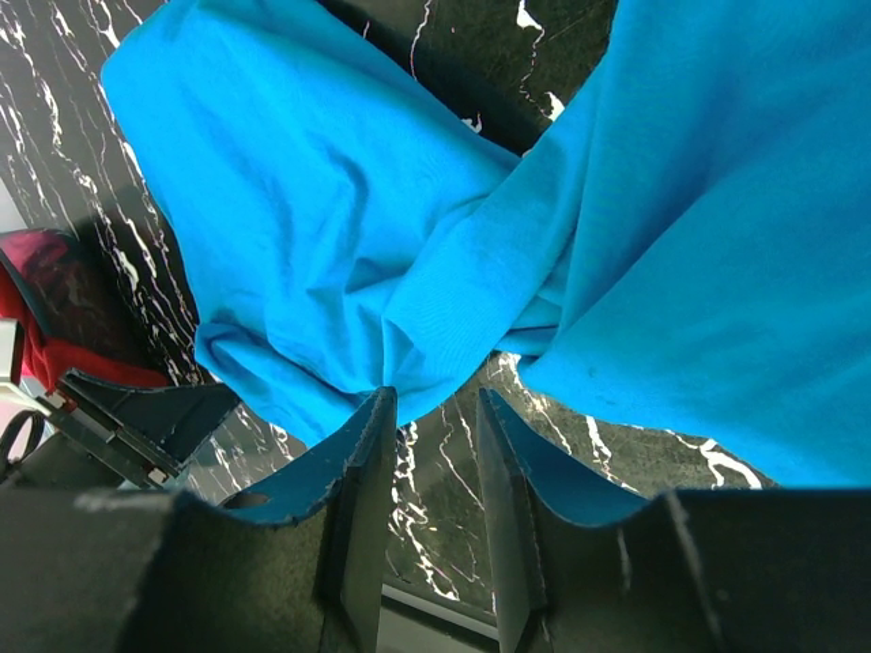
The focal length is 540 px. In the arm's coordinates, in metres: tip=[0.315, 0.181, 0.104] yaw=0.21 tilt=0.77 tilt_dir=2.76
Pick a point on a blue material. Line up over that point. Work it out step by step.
Blue material: at (670, 259)
Where the gripper would land: (544, 323)
Error right in the image: about 0.043 m
Error up in the image: about 0.038 m
Image right, in the arm's axes = (cos(yaw), sin(yaw)) = (cos(0.21), sin(0.21)) = (0.978, 0.208)
Image up, in the arm's axes = (-sin(yaw), cos(yaw)) = (-0.208, 0.978)
Move = error right * image right + error up * image up = 0.043 * (0.978, 0.208) + 0.038 * (-0.208, 0.978) = (0.034, 0.046) m
Goal = tip + move = (0.315, 0.181) + (0.034, 0.046) = (0.349, 0.227) m
Length of the move = sqrt(0.034^2 + 0.046^2) = 0.057 m
Lined up before moving (within 0.02 m)? 0.057 >= 0.02, so no
